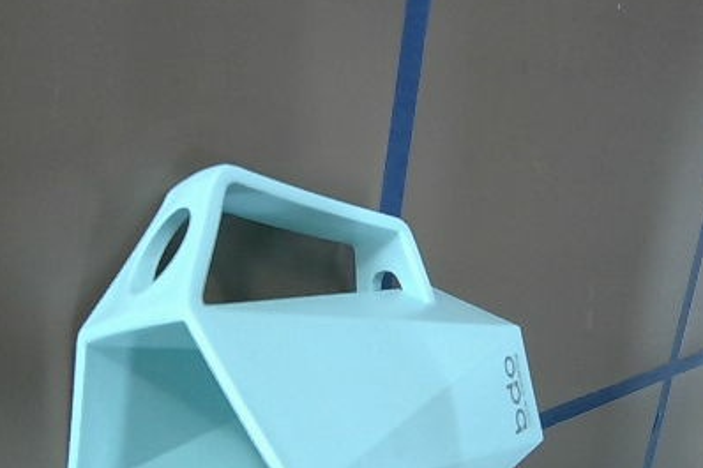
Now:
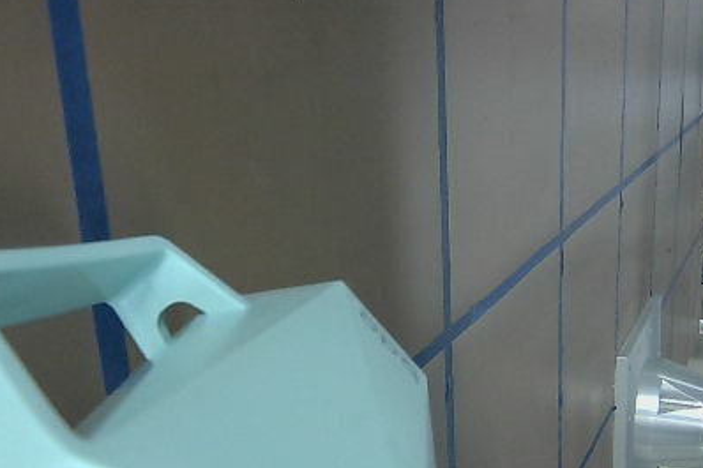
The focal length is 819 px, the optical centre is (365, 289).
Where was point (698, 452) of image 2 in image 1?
out of view
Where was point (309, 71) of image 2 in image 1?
[607, 80]
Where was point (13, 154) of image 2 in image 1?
[353, 93]
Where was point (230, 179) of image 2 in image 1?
[512, 160]
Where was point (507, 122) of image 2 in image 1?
out of view
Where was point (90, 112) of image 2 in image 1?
[418, 72]
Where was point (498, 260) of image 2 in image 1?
out of view
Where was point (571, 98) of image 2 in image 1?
out of view
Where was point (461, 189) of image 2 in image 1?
out of view
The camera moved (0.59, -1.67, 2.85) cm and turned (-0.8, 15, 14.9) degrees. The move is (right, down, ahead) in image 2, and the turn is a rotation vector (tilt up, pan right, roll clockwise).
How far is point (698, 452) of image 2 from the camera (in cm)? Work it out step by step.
Match in image 1: out of view, so can't triangulate
Estimated depth ≈ 96.3 cm
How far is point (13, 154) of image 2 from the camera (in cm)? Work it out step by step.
Match in image 1: (353, 93)
Lens distortion: small
Corrected for the turn = (353, 93) rotated by (0.8, -15, -14.9) degrees = (79, 110)
Disparity in x = 79 - 13 = 66 px
Pixels from centre = 79 - 365 = -286 px
Depth = (focal length * move right - pixels from centre * move ahead) / disparity = (819 * 0.59 - (-286) * 2.85) / 66 = (483.21 - (-815.1)) / 66 = 1298.31 / 66 = 19.7 cm
